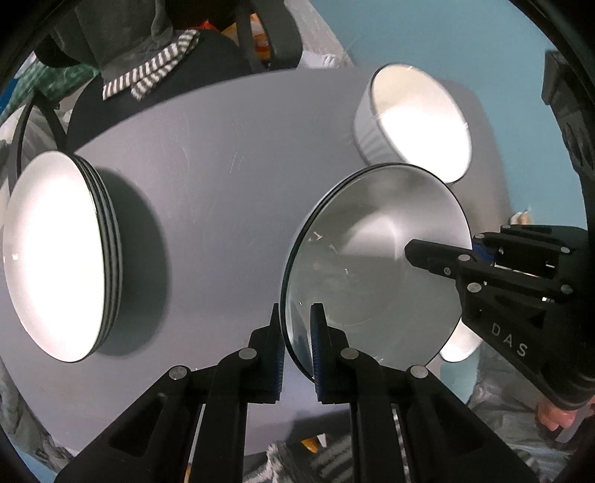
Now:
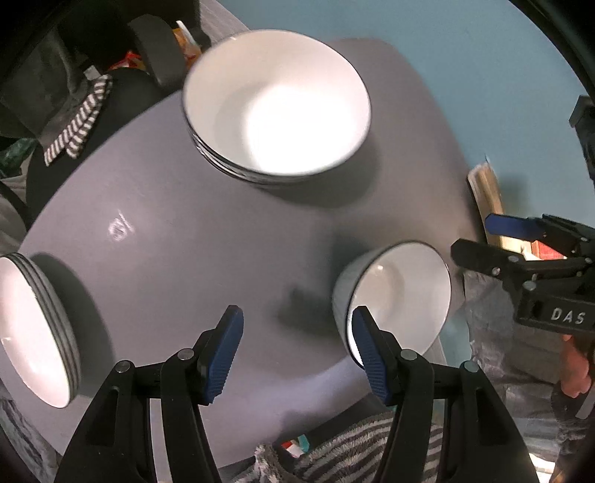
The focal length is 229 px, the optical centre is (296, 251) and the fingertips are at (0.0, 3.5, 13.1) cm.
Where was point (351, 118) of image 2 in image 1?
[455, 151]
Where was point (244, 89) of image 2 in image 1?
[381, 103]
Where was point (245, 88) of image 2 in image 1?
[382, 103]
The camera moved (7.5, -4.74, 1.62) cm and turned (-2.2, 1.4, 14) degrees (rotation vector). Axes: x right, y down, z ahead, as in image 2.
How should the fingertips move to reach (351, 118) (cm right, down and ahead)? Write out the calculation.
In image 1: (455, 151)
Lens distortion: too large to triangulate
Depth by eye ≈ 12.6 cm
Right of the camera ≈ 3.6 cm
Down from the camera ≈ -8.5 cm
From the fingertips = (right, down, depth) − fingertips = (3.6, -8.5, 12.6) − (0.0, 3.5, 13.1) = (3.6, -12.0, -0.5) cm
Between the fingers? no
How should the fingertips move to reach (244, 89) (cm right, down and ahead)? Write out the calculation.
In image 1: (381, 103)
Lens distortion: too large to triangulate
Depth by eye ≈ 13.5 cm
Right of the camera ≈ -3.9 cm
Down from the camera ≈ -12.0 cm
From the fingertips = (right, down, depth) − fingertips = (-3.9, -12.0, 13.5) − (0.0, 3.5, 13.1) = (-3.9, -15.5, 0.4) cm
Between the fingers? no
